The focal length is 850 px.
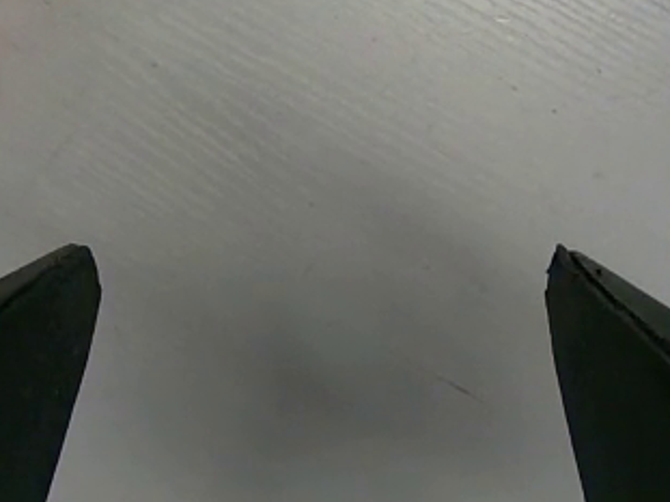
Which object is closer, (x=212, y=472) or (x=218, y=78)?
(x=218, y=78)

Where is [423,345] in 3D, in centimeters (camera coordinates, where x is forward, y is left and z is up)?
(27.4, -2.8, -3.0)

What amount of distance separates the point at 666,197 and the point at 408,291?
8.5 centimetres

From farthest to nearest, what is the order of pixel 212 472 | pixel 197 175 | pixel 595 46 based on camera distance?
pixel 212 472
pixel 197 175
pixel 595 46

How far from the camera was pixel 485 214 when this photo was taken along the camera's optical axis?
0.26 metres

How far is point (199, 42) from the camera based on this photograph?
0.26 m

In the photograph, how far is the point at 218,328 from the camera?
0.28 m

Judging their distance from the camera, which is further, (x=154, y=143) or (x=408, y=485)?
(x=408, y=485)

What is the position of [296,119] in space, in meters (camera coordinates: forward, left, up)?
(0.259, 0.012, 0.041)

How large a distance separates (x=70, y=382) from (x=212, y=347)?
0.14 m

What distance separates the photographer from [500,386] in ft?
0.90

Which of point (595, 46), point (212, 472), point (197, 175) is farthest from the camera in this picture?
point (212, 472)

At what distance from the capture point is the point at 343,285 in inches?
10.66

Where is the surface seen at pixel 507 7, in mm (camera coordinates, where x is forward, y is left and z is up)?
(246, -51, 73)

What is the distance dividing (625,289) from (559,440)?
0.17 m

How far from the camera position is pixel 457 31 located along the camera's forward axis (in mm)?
248

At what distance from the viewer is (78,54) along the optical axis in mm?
260

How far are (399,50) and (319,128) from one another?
0.03 metres

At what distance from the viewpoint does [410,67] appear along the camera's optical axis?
252mm

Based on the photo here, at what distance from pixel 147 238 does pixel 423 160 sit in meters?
0.09

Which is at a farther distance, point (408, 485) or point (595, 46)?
point (408, 485)

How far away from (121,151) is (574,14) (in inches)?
5.73

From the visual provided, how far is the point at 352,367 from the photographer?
277 millimetres
